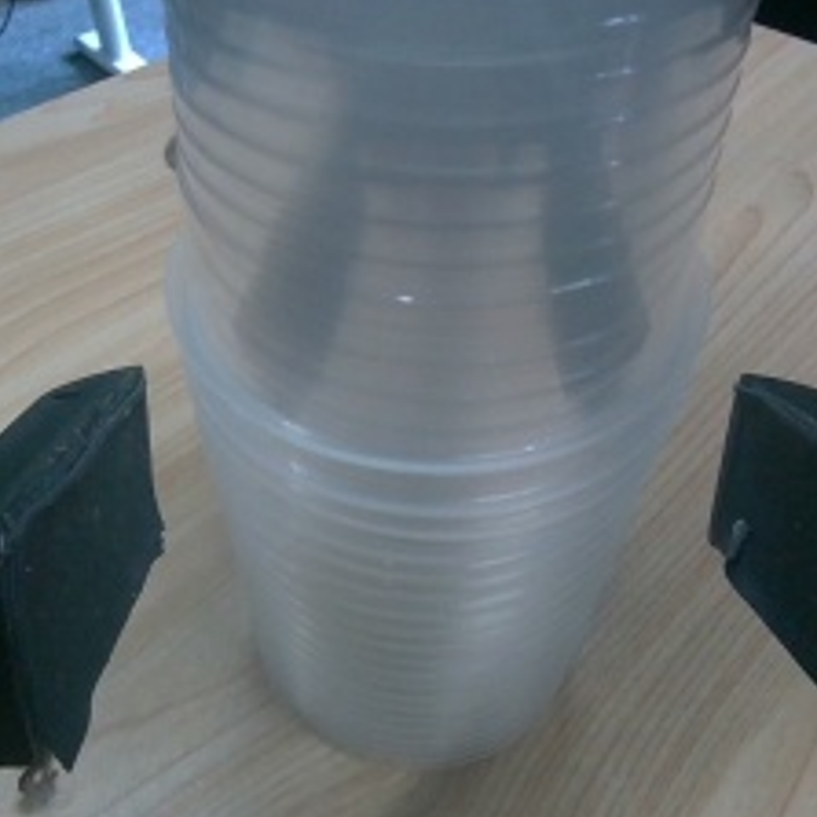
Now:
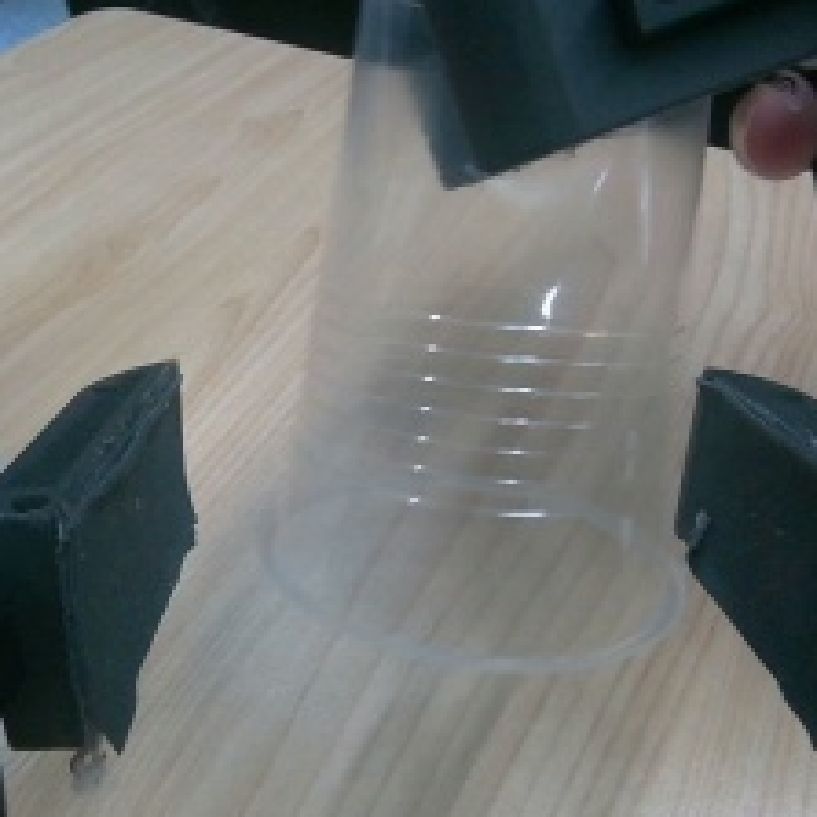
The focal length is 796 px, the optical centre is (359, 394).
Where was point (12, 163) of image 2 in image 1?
hidden
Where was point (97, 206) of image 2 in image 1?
hidden
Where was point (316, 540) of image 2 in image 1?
hidden
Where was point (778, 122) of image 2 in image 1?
out of view
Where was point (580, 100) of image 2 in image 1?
moved
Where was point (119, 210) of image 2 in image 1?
hidden
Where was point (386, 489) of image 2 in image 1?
out of view
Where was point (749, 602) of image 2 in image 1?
on the gripper
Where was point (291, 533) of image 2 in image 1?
hidden
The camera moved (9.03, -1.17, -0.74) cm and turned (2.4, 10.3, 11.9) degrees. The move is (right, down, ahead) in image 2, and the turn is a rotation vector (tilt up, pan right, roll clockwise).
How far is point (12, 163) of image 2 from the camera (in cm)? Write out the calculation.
In image 1: hidden, so can't triangulate
Estimated depth ≈ 35.4 cm
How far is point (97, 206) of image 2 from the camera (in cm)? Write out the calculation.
In image 1: hidden, so can't triangulate
Estimated depth ≈ 32.7 cm
